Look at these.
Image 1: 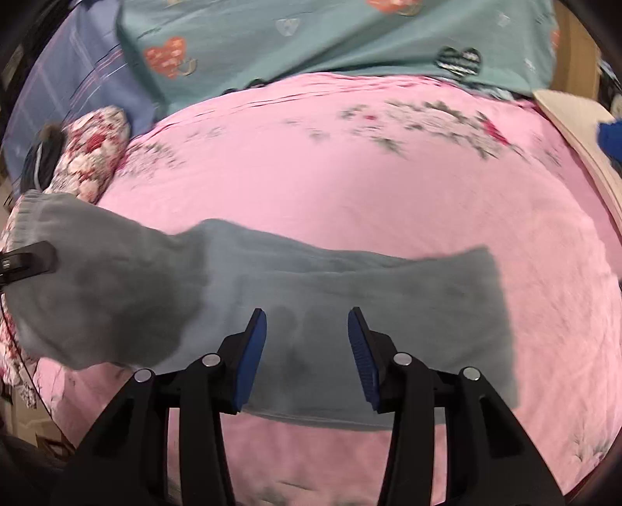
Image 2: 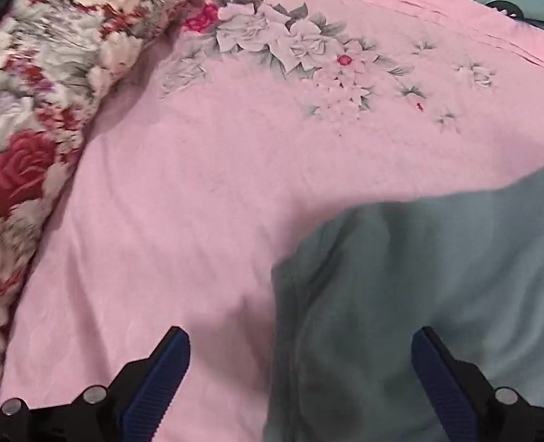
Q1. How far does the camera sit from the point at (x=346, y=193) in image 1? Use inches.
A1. 10.4 inches

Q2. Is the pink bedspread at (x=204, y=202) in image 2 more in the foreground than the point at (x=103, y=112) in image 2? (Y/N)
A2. Y

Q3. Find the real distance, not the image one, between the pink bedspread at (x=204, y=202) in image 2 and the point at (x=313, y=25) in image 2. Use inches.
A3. 9.1 inches

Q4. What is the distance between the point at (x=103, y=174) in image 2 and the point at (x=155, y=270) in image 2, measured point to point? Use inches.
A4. 4.3 inches

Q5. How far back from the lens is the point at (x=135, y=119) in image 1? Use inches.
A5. 19.8 inches

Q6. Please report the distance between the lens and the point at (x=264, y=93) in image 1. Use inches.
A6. 18.0 inches

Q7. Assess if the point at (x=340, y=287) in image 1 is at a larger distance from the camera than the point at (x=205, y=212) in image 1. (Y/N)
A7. N

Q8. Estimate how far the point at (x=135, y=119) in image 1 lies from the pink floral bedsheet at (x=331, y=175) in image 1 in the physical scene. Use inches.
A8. 26.7 inches

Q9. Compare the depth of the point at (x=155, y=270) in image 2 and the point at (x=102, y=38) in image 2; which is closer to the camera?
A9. the point at (x=155, y=270) in image 2

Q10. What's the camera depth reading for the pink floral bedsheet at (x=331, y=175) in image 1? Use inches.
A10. 11.2 inches

